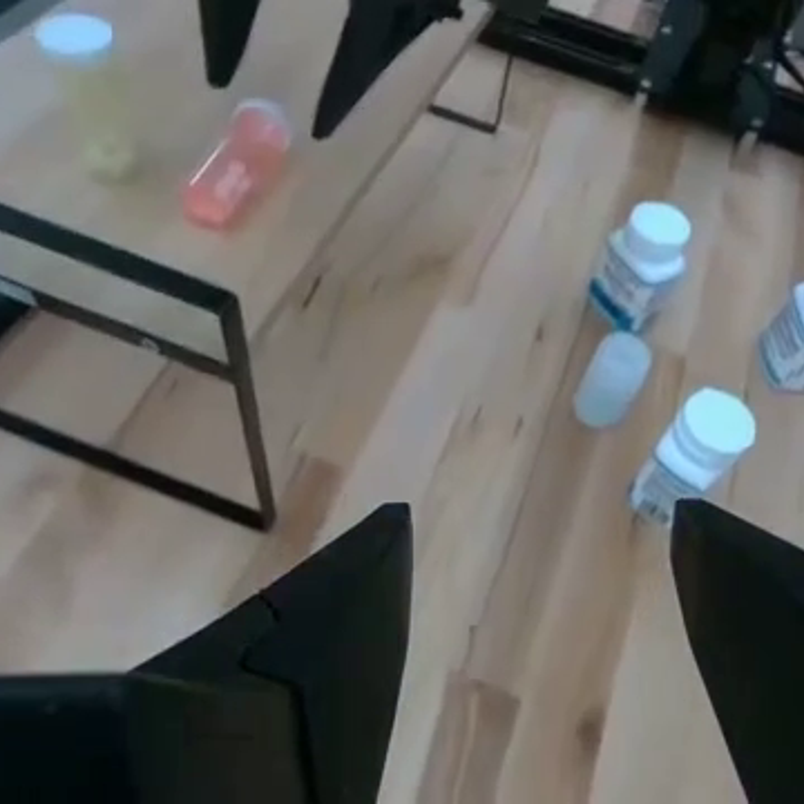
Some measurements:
I'm wondering how far the pale yellow bottle at <83, 90> is from the orange bottle at <237, 164>.
[A] 9.3 cm
[B] 13.0 cm
[C] 6.6 cm
[C]
the orange bottle at <237, 164>, width
[A] 10.1 cm
[B] 6.7 cm
[C] 2.9 cm
[D] 4.4 cm
[C]
what is distance of the orange bottle at <237, 164> to the camera
[A] 16.1 cm
[B] 66.0 cm
[C] 32.6 cm
[C]
